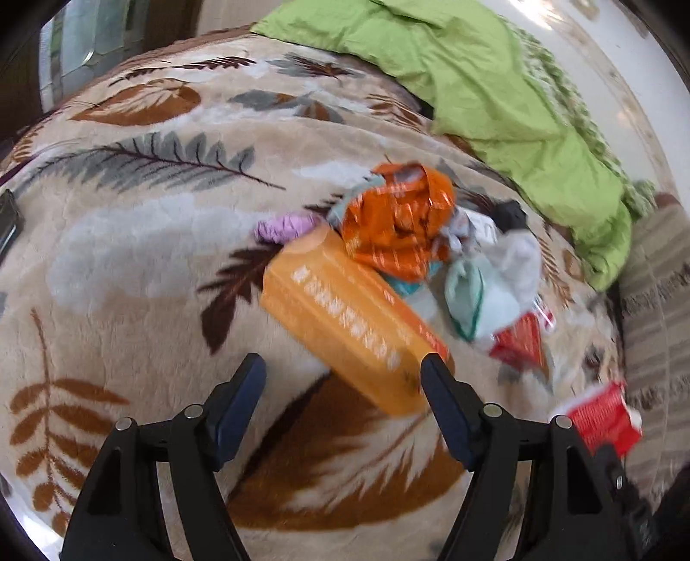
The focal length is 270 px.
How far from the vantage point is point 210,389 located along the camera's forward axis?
102mm

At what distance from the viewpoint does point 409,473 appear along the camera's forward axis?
0.384 feet

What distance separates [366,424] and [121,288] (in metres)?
0.146

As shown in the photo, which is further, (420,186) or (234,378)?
(420,186)

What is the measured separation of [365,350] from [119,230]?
0.507 ft

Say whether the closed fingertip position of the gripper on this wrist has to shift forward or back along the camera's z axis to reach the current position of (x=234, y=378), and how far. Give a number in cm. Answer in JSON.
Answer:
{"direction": "back", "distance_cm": 4.1}

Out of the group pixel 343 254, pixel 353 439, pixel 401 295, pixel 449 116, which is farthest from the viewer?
pixel 449 116

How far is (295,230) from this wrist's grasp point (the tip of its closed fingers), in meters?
0.074

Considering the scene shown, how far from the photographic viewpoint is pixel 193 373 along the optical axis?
102 millimetres

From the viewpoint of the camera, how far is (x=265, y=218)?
0.522ft

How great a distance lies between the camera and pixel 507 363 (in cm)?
19.2

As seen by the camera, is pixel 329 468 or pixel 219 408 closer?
pixel 219 408

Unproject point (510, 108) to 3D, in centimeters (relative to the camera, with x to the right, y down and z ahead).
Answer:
(30.8, -32.8, 33.2)

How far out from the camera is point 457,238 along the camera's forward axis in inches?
5.37

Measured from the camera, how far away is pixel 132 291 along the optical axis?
0.103 meters

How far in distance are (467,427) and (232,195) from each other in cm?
17.8

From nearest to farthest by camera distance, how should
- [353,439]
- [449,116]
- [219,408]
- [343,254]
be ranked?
[219,408], [353,439], [343,254], [449,116]

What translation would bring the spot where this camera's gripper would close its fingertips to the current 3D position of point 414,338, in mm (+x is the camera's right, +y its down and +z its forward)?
(37, -8, 1)

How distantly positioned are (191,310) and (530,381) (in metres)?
0.279

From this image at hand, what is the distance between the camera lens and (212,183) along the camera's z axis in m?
0.156

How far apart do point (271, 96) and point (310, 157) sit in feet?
0.376

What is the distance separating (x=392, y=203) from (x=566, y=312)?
1.233 ft

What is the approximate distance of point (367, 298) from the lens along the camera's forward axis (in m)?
0.132

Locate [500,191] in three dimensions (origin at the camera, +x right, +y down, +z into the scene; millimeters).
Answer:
(265, -162, 372)

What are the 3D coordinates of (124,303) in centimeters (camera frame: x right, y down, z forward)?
(-10.9, 0.8, 9.9)

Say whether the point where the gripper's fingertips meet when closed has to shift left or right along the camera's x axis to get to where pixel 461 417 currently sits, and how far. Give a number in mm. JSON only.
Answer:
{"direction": "right", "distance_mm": 39}
